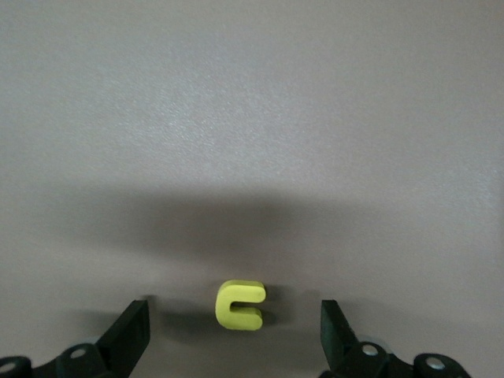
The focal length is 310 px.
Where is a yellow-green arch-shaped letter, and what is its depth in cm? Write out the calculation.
Location: (235, 290)
Opposite edges: (238, 329), (242, 280)
Size in the image = √((242 - 238)² + (329 - 280)²) = 49 px
Real size ≈ 2.4 cm
Distance from the camera = focal length · real size / size in the image = 310 · 2.4 / 49 = 15.2 cm
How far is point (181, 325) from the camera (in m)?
0.156
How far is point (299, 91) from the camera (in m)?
0.154
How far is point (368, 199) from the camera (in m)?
0.161
